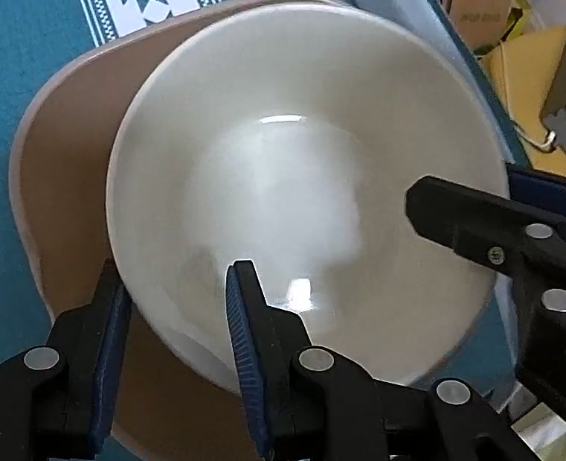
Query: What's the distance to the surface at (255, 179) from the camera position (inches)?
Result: roughly 6.3in
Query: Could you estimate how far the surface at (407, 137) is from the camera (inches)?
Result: roughly 6.4in
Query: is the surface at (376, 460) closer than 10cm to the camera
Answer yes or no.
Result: yes
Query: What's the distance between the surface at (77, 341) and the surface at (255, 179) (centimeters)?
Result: roughly 9.3cm
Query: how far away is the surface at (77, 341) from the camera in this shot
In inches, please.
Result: roughly 3.3in
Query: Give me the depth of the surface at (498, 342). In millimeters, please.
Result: roughly 245mm
